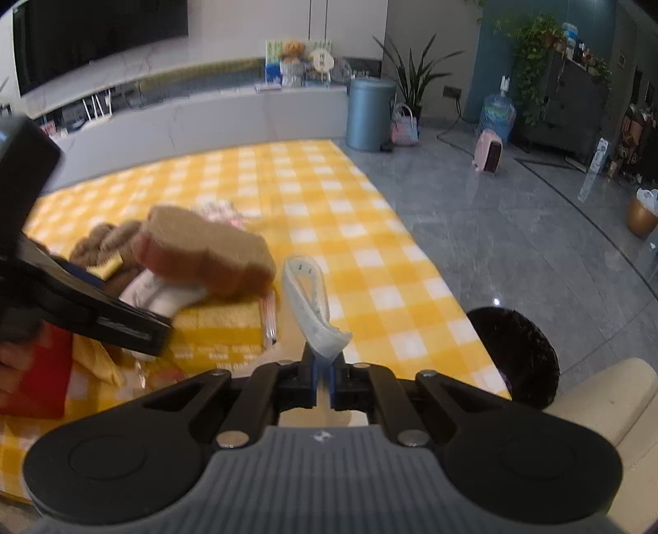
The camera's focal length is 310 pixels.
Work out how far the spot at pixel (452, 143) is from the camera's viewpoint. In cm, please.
182.8 cm
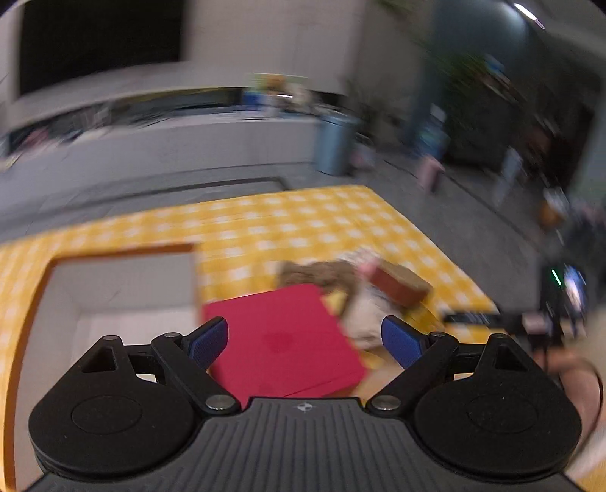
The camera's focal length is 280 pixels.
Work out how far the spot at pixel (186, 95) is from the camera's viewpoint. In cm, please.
148.0 cm
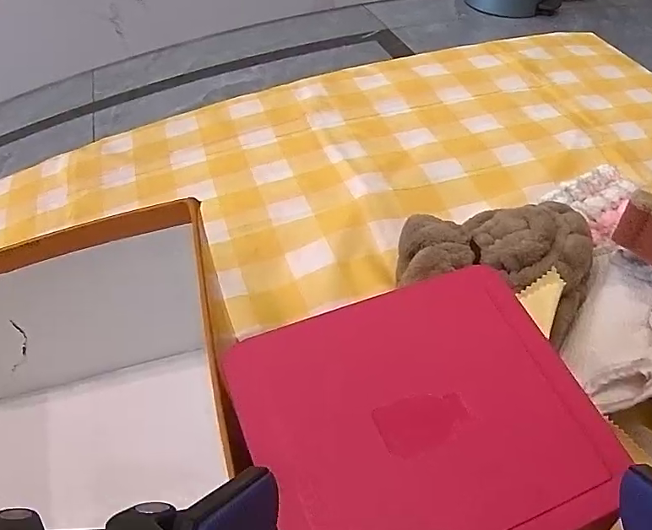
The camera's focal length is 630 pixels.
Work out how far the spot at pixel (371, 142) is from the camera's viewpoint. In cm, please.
51.0 cm
